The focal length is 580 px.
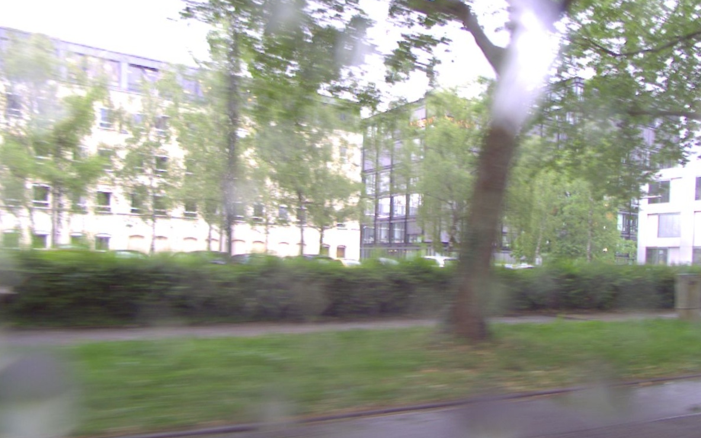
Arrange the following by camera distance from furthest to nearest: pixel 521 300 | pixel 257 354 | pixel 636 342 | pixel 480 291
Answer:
1. pixel 521 300
2. pixel 636 342
3. pixel 480 291
4. pixel 257 354

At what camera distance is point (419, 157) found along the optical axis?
36.6 metres

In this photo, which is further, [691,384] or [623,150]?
[623,150]

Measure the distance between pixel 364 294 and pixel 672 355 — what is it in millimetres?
7942

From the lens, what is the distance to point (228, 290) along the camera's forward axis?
44.4 ft

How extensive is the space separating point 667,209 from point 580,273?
47.3 meters

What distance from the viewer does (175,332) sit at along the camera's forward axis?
1142cm

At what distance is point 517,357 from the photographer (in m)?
9.68

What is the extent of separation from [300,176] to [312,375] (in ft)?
80.5

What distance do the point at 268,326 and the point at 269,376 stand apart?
4.70 m

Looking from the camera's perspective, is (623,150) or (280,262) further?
(623,150)

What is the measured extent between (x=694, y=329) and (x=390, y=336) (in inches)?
325

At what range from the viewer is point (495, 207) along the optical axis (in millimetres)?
10633

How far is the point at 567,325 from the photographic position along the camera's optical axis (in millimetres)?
13503

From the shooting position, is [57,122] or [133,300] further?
[57,122]

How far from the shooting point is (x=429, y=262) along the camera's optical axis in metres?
17.1

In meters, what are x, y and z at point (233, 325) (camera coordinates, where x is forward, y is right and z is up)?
(12.57, -2.52, -2.22)

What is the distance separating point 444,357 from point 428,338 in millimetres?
1108

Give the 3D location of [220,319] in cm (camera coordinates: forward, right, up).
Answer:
(1339, -300, -224)

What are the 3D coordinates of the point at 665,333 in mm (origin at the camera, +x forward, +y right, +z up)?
(12628, 7000, -2429)

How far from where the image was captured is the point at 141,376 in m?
7.35

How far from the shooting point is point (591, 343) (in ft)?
36.4

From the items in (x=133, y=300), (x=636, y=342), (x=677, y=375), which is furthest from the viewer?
(x=133, y=300)
